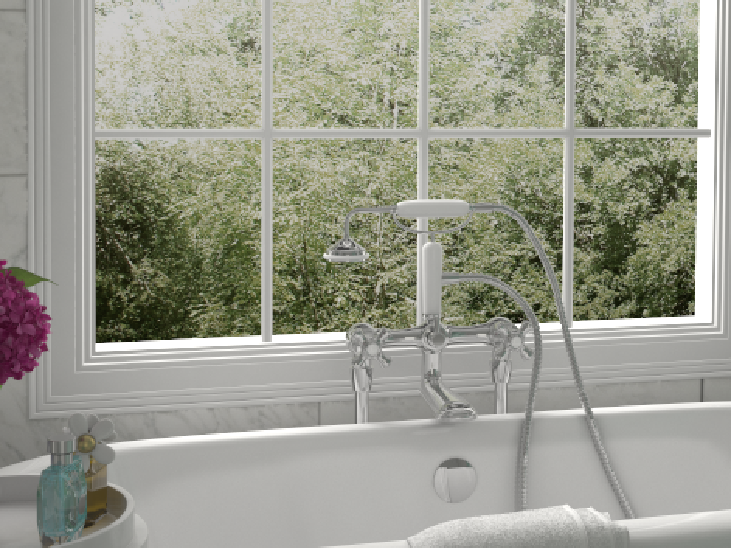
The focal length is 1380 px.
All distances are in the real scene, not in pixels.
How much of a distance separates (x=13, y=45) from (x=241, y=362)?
2.91 ft

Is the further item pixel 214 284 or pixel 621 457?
pixel 214 284

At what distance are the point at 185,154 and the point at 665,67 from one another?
3.12 m

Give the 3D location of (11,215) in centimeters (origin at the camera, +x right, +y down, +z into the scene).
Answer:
(-78, -14, 319)

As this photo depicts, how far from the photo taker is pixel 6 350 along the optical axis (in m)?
1.99

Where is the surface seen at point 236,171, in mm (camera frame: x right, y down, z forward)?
(-765, -618, 8364)

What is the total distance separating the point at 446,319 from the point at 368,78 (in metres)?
1.59

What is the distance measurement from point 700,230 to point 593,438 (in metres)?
0.73

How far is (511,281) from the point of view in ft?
28.9

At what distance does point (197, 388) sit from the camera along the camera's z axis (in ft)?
10.9

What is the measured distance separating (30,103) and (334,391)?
3.19ft

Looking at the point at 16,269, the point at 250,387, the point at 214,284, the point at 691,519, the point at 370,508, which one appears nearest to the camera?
the point at 16,269

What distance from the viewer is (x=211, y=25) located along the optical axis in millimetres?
8218

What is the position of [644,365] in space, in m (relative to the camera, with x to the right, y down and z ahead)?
(0.72, 0.24, 3.53)

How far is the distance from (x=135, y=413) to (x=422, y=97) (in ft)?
3.28

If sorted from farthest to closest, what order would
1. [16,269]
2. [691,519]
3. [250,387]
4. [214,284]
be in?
[214,284] → [250,387] → [691,519] → [16,269]

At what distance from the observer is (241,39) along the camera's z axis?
27.1ft

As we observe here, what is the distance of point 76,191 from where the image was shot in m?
3.20

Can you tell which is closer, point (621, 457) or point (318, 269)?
point (621, 457)

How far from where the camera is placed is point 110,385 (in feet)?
10.8

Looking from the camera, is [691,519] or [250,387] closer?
[691,519]

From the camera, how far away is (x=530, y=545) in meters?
2.31

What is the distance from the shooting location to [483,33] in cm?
853
